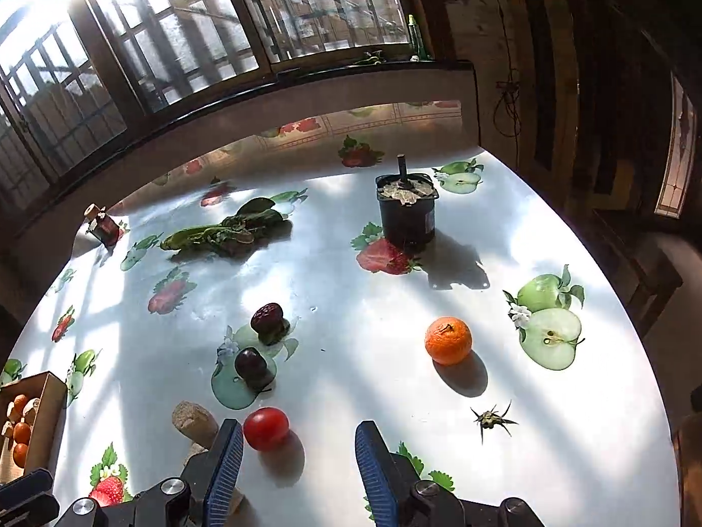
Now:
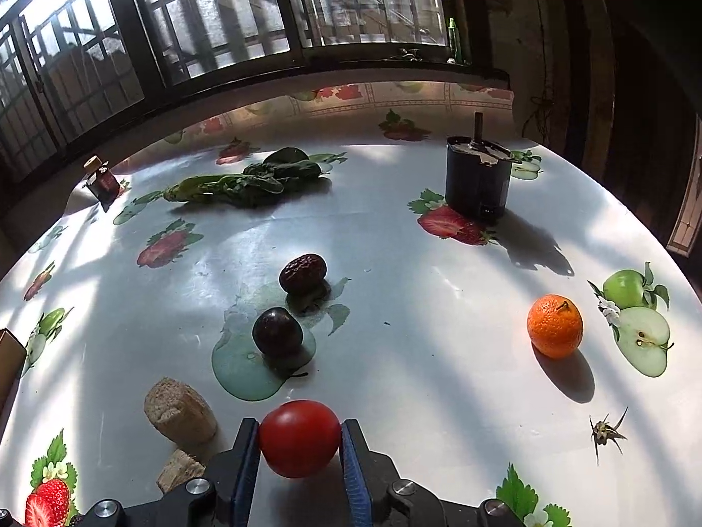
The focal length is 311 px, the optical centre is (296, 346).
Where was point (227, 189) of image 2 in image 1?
[211, 240]
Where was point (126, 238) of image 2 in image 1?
[135, 285]
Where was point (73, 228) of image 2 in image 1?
[83, 272]
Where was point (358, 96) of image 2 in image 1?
[317, 127]
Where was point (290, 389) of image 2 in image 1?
[261, 400]
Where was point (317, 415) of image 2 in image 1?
[275, 417]
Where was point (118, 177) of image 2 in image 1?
[116, 219]
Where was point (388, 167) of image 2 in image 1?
[342, 200]
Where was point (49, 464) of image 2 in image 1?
[104, 467]
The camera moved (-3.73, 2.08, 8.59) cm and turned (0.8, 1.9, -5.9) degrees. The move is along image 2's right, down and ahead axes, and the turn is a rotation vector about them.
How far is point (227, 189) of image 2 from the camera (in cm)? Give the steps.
Same point in image 1: (211, 240)
Lens distortion: too large to triangulate
Depth ≈ 29.2 cm
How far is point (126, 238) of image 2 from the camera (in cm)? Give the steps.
Same point in image 1: (135, 285)
Lens distortion: too large to triangulate
Depth ≈ 32.2 cm
